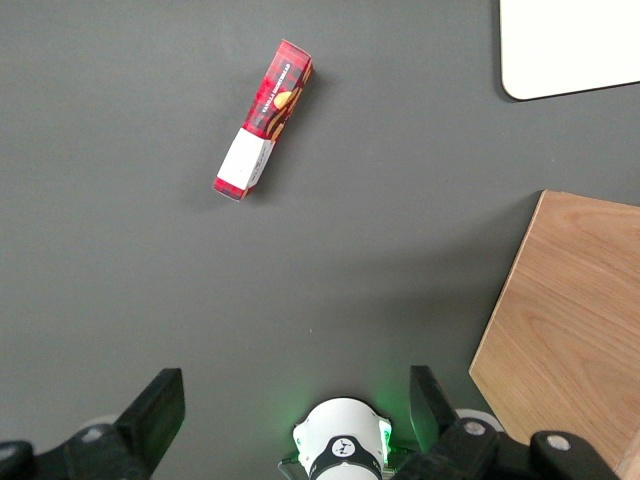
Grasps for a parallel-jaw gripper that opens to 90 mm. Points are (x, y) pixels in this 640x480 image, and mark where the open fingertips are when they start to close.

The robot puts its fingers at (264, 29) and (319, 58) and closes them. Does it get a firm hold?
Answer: No

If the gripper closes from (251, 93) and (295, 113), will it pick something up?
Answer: Yes

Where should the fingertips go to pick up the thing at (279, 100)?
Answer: [[236, 107], [291, 130]]

